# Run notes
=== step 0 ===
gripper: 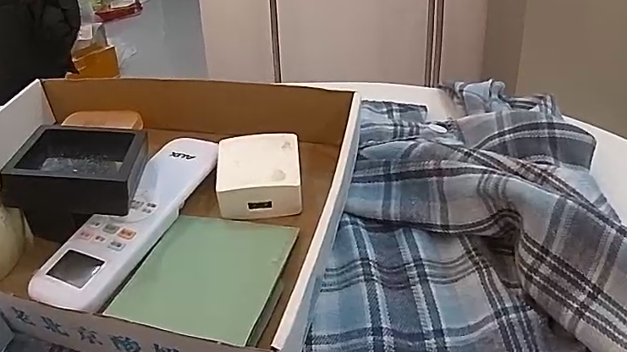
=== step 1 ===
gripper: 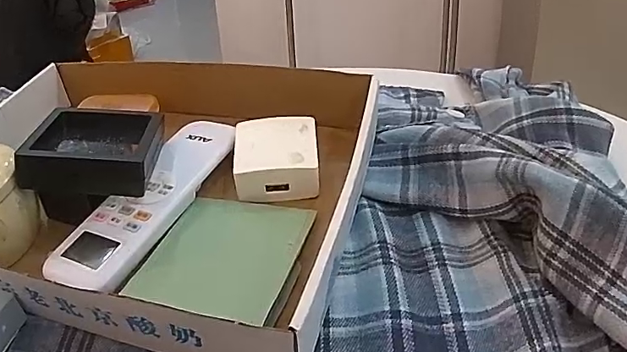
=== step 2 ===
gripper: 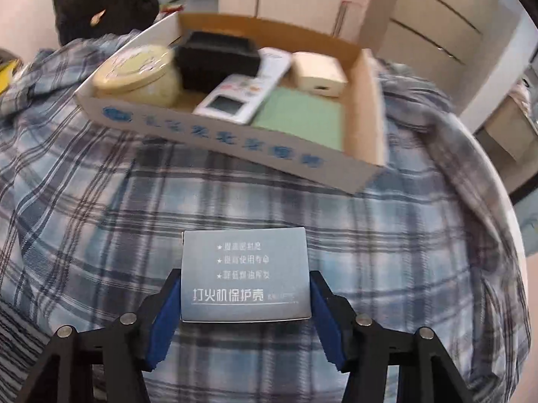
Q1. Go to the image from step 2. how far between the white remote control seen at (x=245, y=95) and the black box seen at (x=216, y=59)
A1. Approx. 0.037 m

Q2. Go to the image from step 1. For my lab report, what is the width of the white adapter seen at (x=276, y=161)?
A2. Approx. 0.044 m

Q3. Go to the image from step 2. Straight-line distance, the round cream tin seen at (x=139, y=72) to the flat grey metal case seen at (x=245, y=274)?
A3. Approx. 0.153 m

